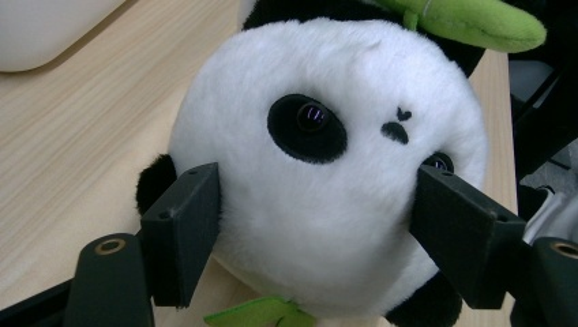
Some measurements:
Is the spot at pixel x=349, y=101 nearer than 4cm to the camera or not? No
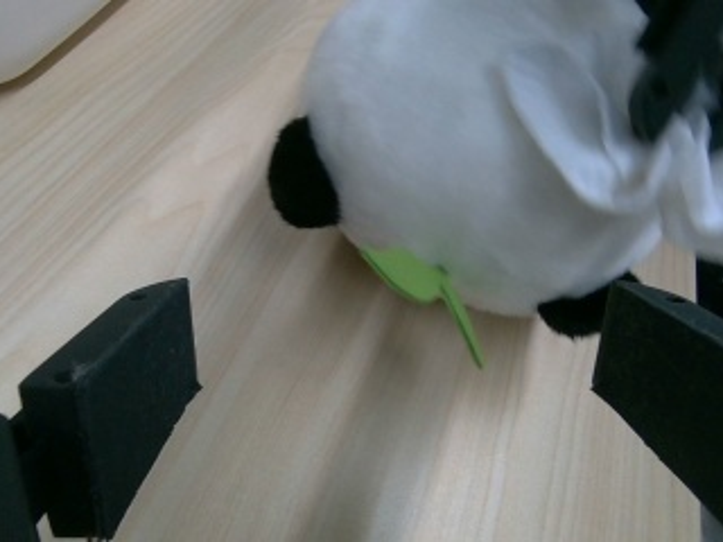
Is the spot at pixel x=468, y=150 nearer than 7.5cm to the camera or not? No
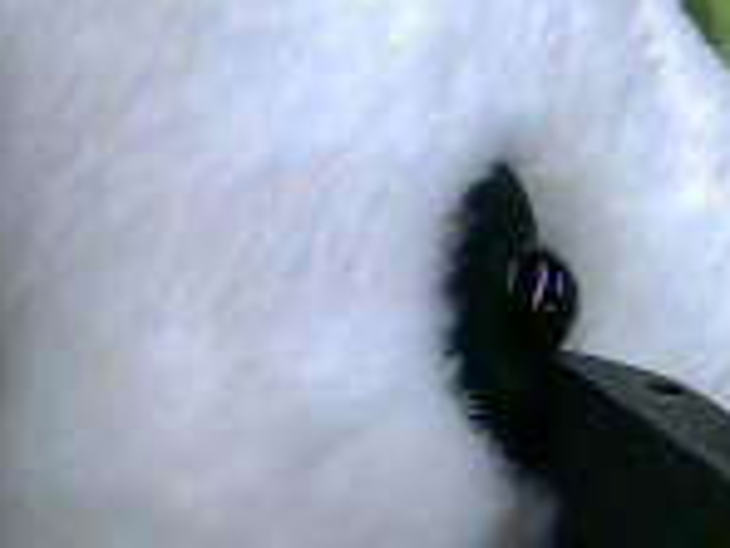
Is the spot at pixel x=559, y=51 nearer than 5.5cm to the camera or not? No
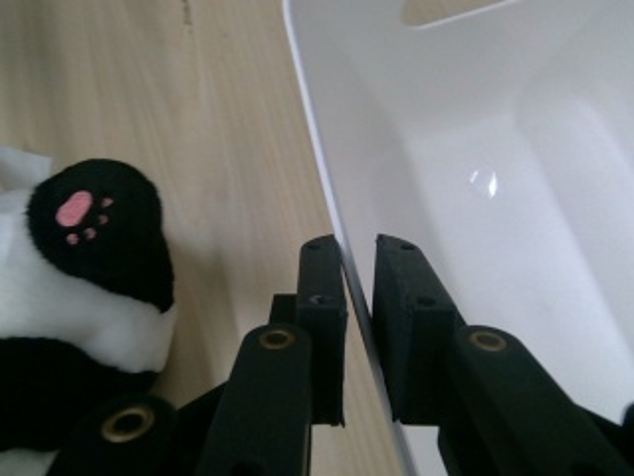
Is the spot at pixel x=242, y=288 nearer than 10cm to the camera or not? No
